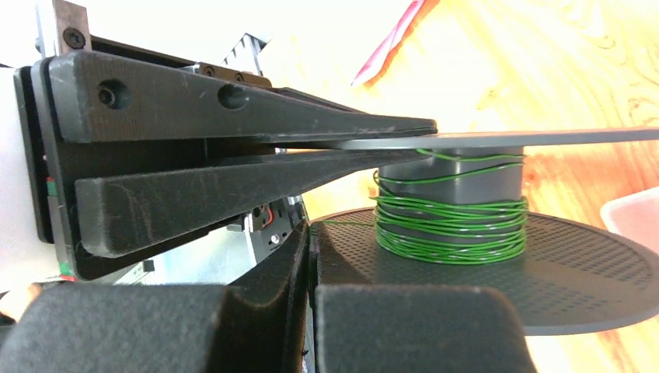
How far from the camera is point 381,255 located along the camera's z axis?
6.86 inches

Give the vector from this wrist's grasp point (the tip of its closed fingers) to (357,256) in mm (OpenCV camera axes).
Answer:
(22, 18, 26)

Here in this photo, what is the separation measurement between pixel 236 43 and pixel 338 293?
0.73m

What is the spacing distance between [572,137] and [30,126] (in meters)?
0.17

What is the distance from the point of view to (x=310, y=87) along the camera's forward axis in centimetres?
51.9

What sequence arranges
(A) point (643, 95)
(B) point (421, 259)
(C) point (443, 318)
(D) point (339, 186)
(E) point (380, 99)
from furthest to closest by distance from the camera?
(D) point (339, 186) > (E) point (380, 99) > (A) point (643, 95) > (B) point (421, 259) > (C) point (443, 318)

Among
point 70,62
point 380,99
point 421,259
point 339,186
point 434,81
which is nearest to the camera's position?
point 70,62

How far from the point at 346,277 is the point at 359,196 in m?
0.36

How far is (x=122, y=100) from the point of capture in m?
0.09

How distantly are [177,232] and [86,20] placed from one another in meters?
0.07

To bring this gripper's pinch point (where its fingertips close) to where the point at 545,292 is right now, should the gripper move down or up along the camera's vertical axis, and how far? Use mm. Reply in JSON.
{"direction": "down", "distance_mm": 23}

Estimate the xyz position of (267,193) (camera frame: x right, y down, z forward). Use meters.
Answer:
(-0.020, 0.003, 0.114)

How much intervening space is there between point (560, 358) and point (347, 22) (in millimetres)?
461

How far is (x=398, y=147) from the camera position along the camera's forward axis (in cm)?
11.7

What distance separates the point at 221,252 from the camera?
2.089ft

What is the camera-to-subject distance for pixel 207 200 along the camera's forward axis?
0.10 meters

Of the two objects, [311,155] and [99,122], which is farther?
[311,155]

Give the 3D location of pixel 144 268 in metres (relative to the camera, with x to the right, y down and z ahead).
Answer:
(-0.447, 0.207, 0.817)

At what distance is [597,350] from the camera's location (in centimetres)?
27.2

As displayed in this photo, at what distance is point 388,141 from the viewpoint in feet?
0.39

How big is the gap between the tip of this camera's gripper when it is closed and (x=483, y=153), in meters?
0.09

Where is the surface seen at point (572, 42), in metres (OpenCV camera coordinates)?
(0.224, -0.129, 0.301)

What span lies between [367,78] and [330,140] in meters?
0.34

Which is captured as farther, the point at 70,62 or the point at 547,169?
the point at 547,169

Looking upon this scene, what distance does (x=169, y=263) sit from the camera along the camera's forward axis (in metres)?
0.77

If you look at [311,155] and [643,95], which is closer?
[311,155]

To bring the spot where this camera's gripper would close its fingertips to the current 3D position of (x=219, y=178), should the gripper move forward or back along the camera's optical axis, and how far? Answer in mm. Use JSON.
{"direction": "back", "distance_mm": 44}
